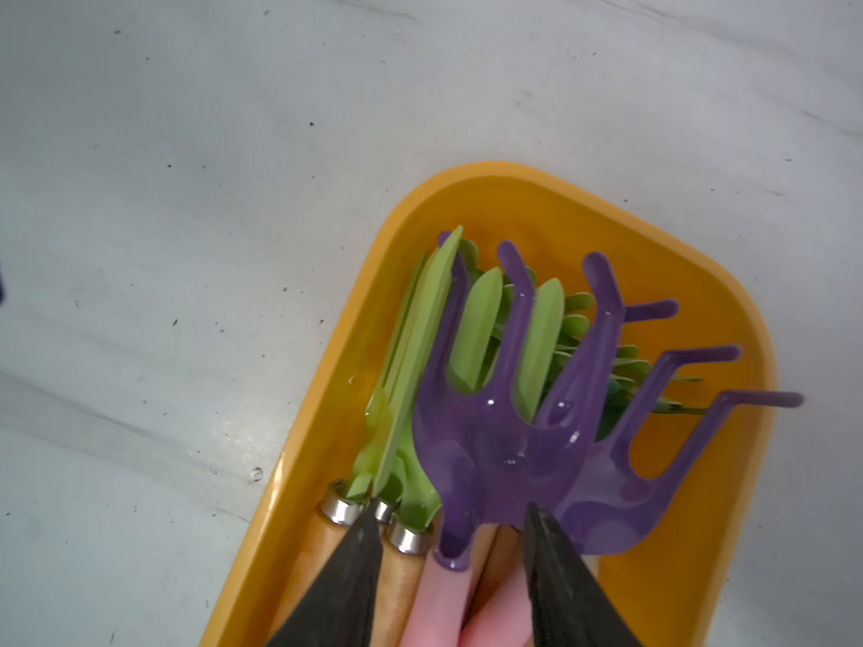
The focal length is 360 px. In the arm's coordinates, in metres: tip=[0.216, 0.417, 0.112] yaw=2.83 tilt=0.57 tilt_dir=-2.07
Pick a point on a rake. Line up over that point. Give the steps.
Rake: at (488, 442)
Going straight down, the gripper lands at: (447, 485)
Offset right in the picture ≈ 0.014 m
Offset up in the picture ≈ 0.014 m
Picture right, in the arm's axes = (cos(yaw), sin(yaw)) = (cos(2.83), sin(2.83)) = (-0.952, 0.307)
Picture up, in the arm's axes = (-sin(yaw), cos(yaw)) = (-0.307, -0.952)
Move = offset right · picture right + offset up · picture up = 0.014 · (-0.952, 0.307) + 0.014 · (-0.307, -0.952) = (-0.018, -0.009) m
Goal = tip + move = (0.216, 0.417) + (-0.018, -0.009) = (0.198, 0.408) m
Distance to move = √((-0.018)² + (-0.009)²) = 0.02012 m
Lined up already (within 0.02 m)? 0.02012 ≥ 0.02, so no
